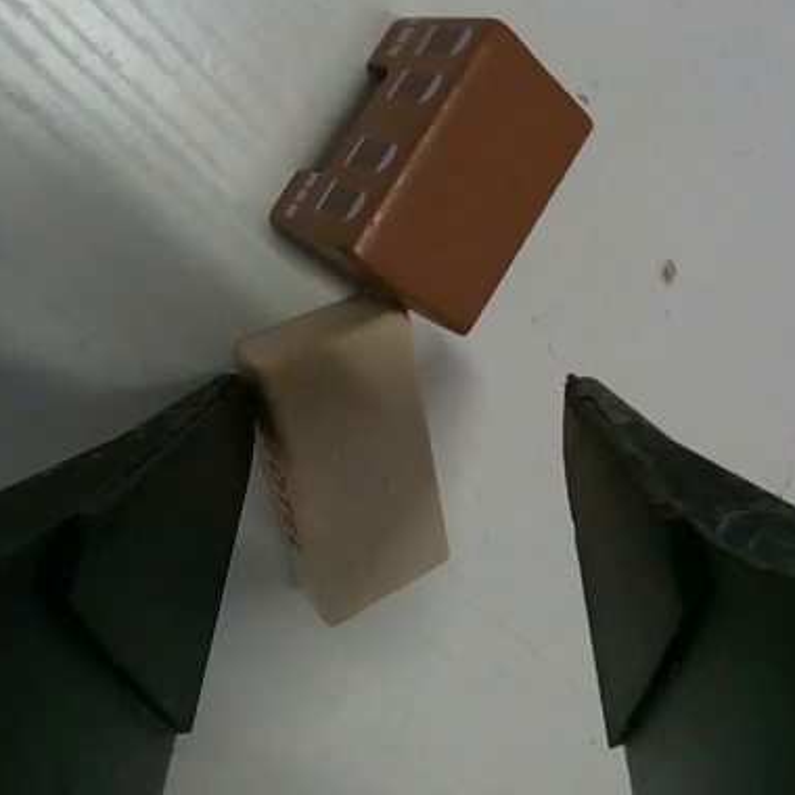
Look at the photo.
- Which of the brown block at x=438, y=170 or the tan block at x=348, y=461 has the larger y coordinate if y increases downward in the image?
= the tan block
- If this photo were flipped upside down, would the tan block at x=348, y=461 appear above the brown block at x=438, y=170?
= yes
